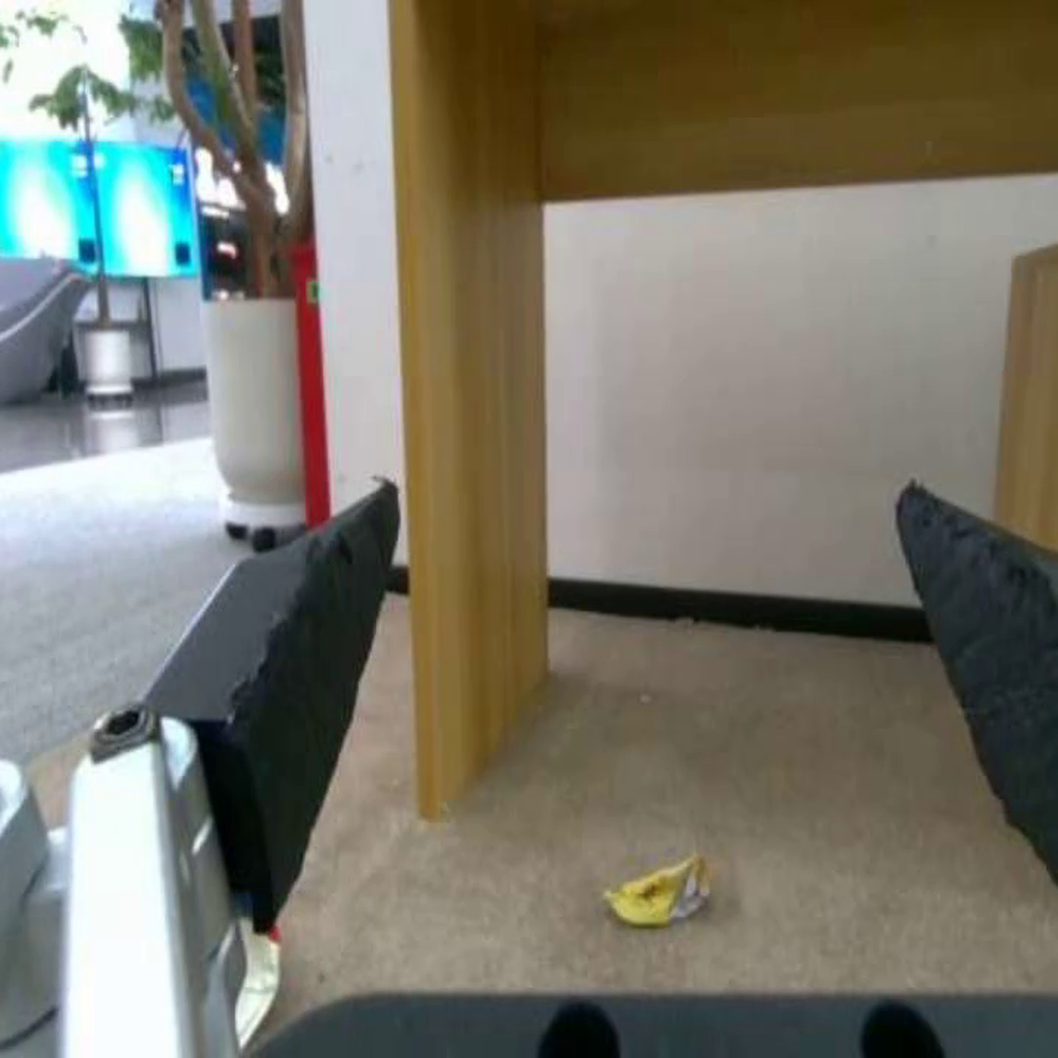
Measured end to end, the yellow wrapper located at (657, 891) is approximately 10.2 cm.
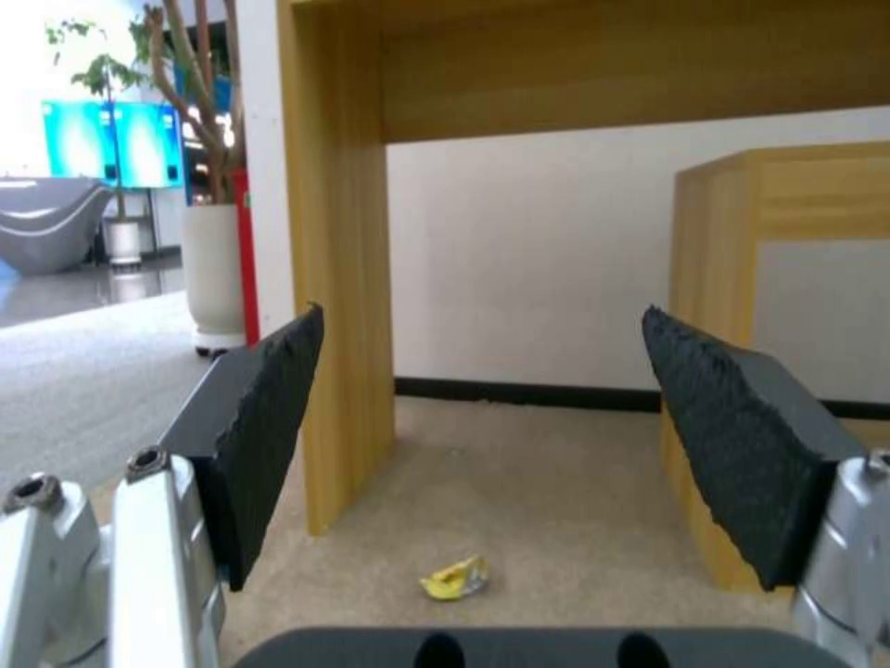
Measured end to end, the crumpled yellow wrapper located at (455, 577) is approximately 11.0 cm.
